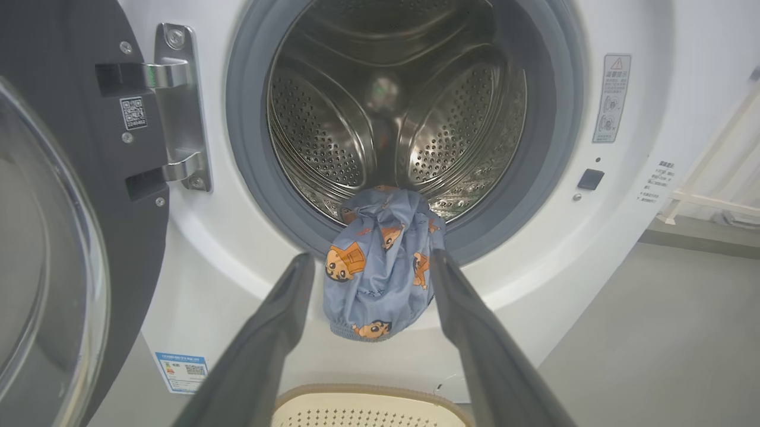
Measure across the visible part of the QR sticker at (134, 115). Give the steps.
Physical size ≈ 2.0 cm
Edges: (130, 97), (137, 128)
Size in pixels = √((137 − 130)² + (128 − 97)²) = 32 px
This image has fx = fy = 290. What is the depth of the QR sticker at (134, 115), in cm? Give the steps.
Distance from the camera = focal length × physical size / size in pixels = 290 × 2.0 / 32 = 18.1 cm
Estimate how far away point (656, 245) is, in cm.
114.5
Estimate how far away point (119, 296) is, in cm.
20.4
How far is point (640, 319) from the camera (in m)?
0.768
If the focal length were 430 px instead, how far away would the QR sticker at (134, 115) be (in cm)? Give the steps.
Distance from the camera = focal length × physical size / size in pixels = 430 × 2.0 / 32 = 26.9 cm
